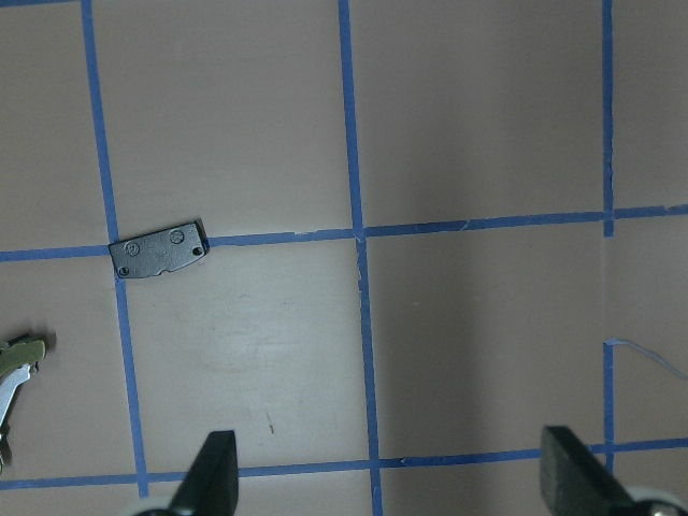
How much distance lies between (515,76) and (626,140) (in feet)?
0.404

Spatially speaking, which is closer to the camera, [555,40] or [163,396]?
[555,40]

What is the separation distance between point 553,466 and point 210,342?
1.352 ft

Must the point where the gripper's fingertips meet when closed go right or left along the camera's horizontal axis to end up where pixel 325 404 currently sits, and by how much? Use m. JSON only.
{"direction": "left", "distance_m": 0.036}

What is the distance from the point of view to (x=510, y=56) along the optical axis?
0.466 metres

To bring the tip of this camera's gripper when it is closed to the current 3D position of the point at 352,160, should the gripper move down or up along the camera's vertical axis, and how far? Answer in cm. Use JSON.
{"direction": "up", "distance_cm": 15.1}

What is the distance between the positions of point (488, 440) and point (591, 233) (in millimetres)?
232

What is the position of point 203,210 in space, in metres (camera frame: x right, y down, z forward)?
(-0.141, -0.046, 0.483)

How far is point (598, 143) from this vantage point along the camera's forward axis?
475 mm

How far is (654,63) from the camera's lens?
46.6cm

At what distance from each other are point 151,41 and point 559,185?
41.1 cm

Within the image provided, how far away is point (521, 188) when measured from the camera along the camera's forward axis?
18.90 inches

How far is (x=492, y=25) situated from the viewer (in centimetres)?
46.3

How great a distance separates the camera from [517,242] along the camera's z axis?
19.13 inches

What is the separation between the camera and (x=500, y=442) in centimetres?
51.0

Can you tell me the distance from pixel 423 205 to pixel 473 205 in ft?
0.160

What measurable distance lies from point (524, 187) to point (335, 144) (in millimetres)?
186

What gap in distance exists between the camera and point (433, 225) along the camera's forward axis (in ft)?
1.589

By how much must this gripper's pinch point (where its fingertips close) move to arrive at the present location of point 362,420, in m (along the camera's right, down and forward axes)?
(0.003, 0.109, 0.347)

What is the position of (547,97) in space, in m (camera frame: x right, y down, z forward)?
(0.188, -0.151, 0.470)

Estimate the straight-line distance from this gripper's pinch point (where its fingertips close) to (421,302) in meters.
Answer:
0.338

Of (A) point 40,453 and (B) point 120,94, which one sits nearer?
(B) point 120,94

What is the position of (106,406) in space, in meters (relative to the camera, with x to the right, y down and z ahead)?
(-0.247, 0.153, 0.507)

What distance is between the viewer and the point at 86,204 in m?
0.483
